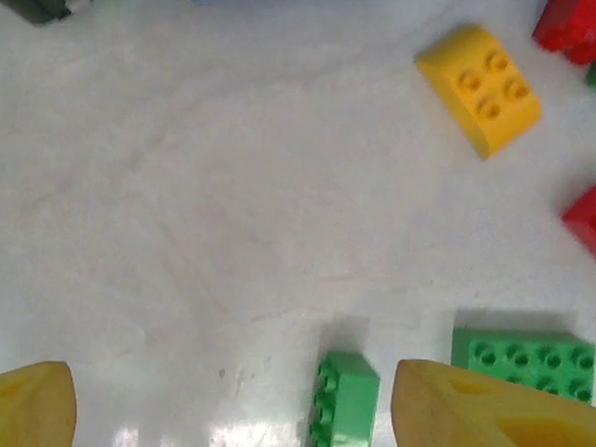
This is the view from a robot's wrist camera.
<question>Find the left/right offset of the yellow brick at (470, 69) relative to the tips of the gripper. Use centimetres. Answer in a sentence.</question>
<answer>Taken left-right from the claw, the yellow brick at (470, 69) is located 11.7 cm to the right.</answer>
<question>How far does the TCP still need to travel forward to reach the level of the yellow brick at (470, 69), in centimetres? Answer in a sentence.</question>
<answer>The forward offset of the yellow brick at (470, 69) from the gripper's fingertips along the gripper's pointing direction is 18.5 cm.</answer>
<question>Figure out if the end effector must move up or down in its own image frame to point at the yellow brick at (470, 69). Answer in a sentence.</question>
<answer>To face the yellow brick at (470, 69) head-on, the arm should shift in its camera frame up.</answer>
